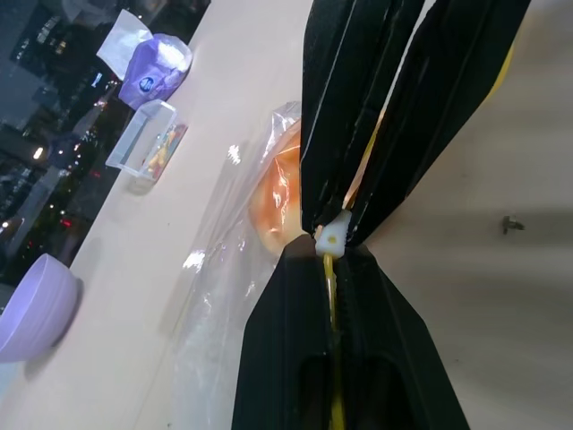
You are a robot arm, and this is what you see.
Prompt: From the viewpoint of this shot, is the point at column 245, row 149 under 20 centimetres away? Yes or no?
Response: no

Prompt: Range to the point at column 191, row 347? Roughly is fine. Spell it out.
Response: twenty-four centimetres

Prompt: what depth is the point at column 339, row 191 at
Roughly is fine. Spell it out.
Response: eight centimetres

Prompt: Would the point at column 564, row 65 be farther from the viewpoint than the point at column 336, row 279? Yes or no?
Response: yes

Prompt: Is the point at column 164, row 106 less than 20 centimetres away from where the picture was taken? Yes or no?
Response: no

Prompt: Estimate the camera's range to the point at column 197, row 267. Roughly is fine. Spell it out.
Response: twenty-eight centimetres

